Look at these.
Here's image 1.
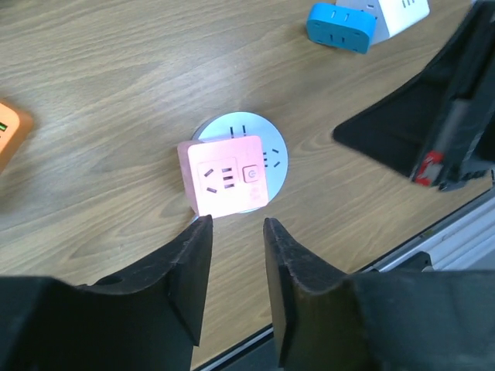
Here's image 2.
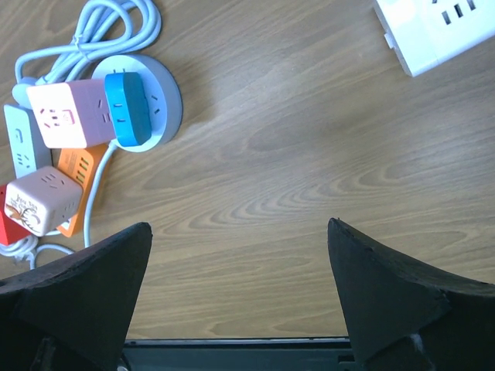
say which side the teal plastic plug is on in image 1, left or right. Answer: Right
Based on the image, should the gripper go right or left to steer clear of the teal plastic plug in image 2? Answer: Right
